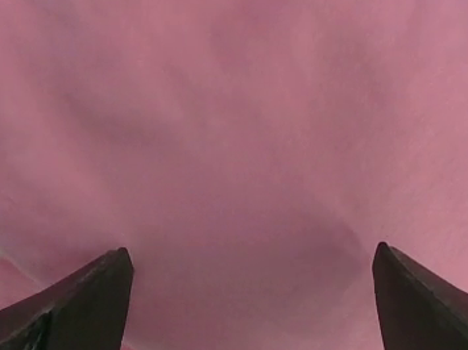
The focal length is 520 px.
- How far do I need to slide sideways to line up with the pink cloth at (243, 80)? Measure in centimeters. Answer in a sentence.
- To be in line with the pink cloth, the fingertips should slide 0.2 centimeters to the left.
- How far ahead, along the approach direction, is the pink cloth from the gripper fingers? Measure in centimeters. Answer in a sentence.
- Along where the gripper points, the separation between its tips and the pink cloth is 4.2 centimeters.
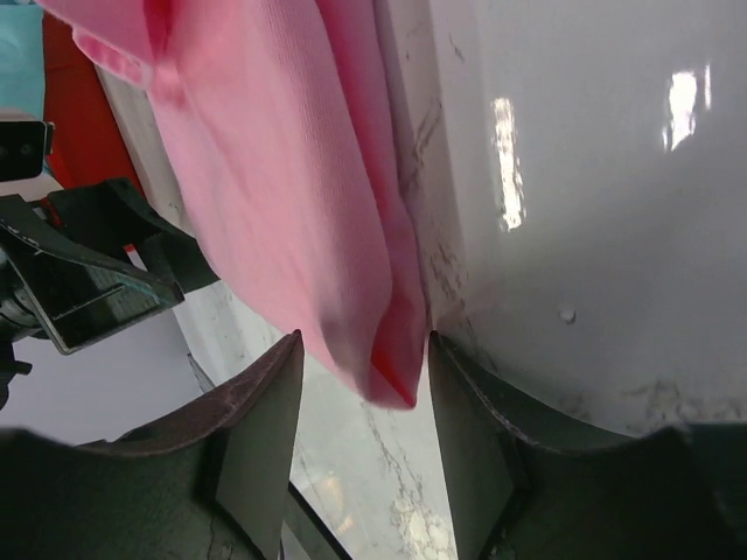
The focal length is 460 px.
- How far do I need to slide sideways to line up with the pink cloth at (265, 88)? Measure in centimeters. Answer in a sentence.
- To be in line with the pink cloth, the fingertips should slide 2.4 centimeters to the left.
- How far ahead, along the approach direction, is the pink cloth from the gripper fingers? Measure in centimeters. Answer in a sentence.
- Along where the gripper points, the separation between its tips and the pink cloth is 2.9 centimeters.
